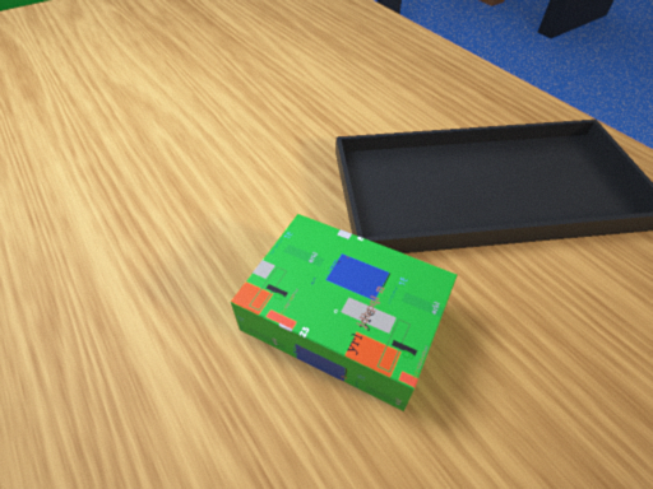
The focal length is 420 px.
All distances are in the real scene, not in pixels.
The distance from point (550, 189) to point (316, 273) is 25.1 cm.
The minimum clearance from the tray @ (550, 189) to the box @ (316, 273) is 1.0 cm.
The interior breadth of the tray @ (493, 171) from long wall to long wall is 12.7 cm.
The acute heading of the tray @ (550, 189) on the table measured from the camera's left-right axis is 7°.
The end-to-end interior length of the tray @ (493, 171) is 26.4 cm.
